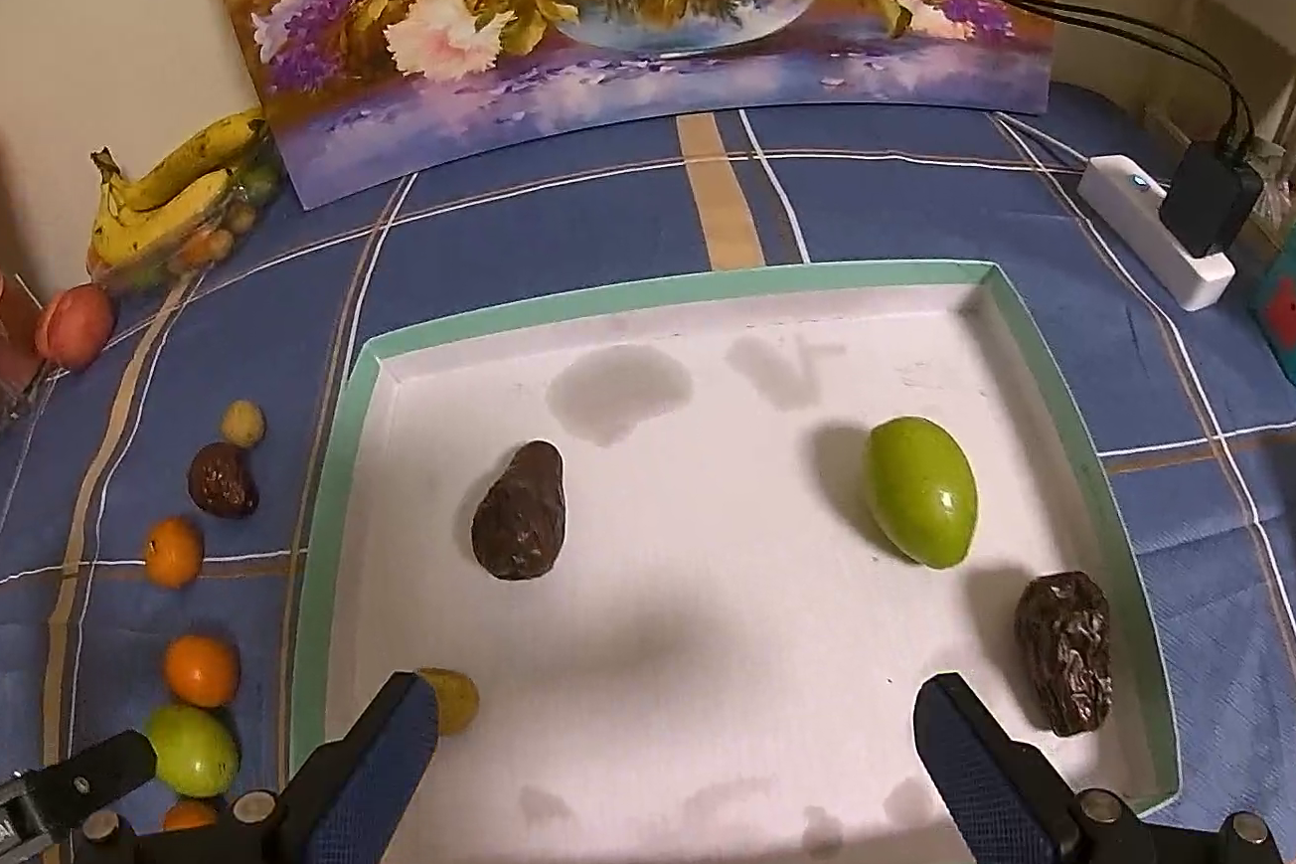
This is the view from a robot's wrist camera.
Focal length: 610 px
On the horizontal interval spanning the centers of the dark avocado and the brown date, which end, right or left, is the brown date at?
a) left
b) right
b) right
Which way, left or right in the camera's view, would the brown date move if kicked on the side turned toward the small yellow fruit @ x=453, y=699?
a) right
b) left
a) right
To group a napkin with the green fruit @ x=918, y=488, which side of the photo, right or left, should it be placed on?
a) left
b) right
b) right
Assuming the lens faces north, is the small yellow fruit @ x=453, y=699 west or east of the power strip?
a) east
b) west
b) west
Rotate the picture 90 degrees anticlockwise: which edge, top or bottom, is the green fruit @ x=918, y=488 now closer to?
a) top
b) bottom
a) top
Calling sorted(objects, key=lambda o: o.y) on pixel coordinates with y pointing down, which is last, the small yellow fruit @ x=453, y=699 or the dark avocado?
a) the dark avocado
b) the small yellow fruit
b) the small yellow fruit
